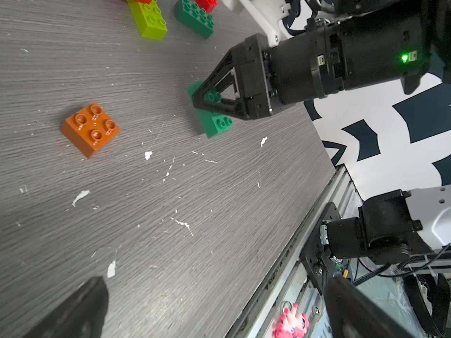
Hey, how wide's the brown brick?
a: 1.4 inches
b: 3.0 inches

a

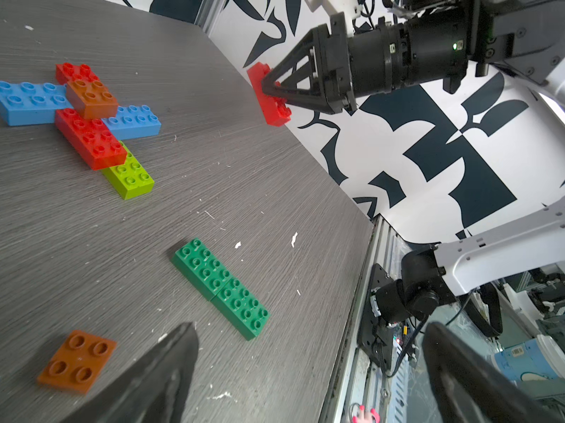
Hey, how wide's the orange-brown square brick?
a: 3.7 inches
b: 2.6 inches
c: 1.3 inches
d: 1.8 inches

c

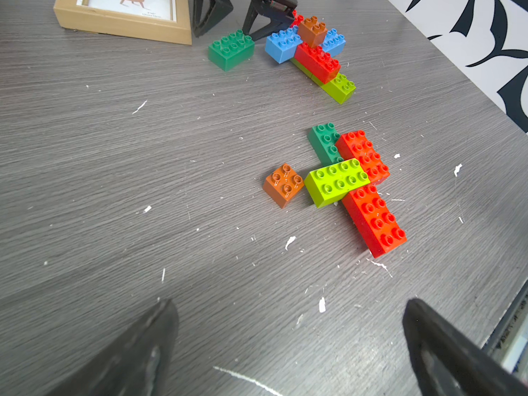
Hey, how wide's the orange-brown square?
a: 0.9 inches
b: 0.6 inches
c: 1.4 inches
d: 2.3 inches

c

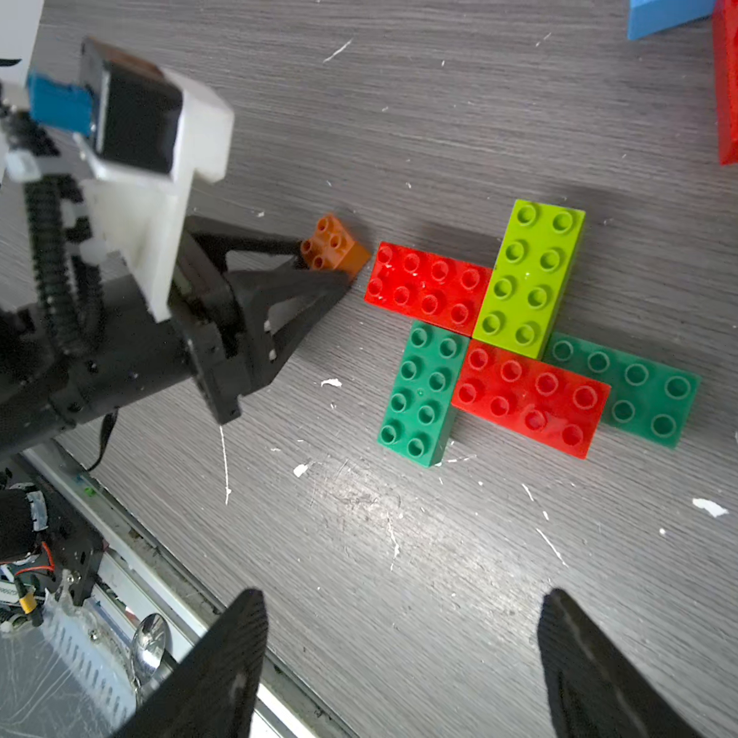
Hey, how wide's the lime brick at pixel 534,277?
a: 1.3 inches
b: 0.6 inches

a

